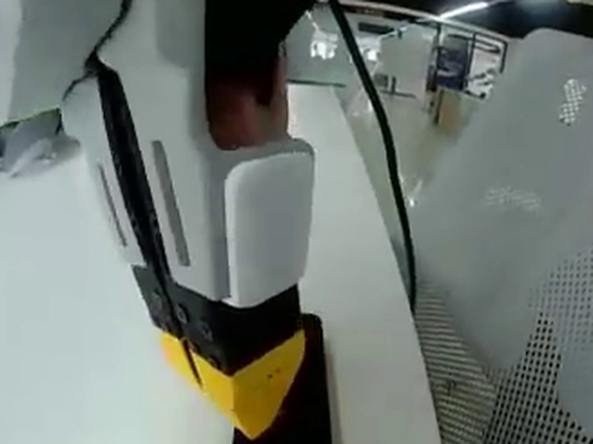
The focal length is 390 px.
As far as I can tell, the spot at x=330, y=296 is 22.5 centimeters from the camera.
Relative to the camera, the spot at x=236, y=169 sits at a depth of 6.4 centimeters.
The image puts the spot at x=69, y=399 at a depth of 14.1 centimeters.
The camera depth at the spot at x=338, y=138 is 60.7 centimeters.
As far as I can tell, the spot at x=214, y=252 is 7.1 centimeters from the camera.
The camera depth at the spot at x=318, y=48 is 542.9 centimeters.
From where the picture was taken, the spot at x=430, y=408 is about 15.2 centimeters away.
